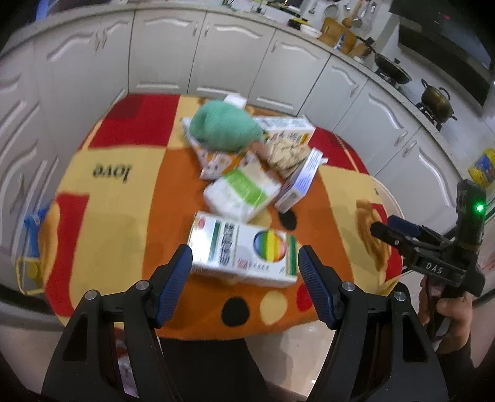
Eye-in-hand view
* **the green-striped white pack at [227, 249] distance from viewpoint:** 162 mm
* **grip width for the rainbow circle:** 34 mm
* **estimated depth of the green fuzzy cloth:** 189 mm
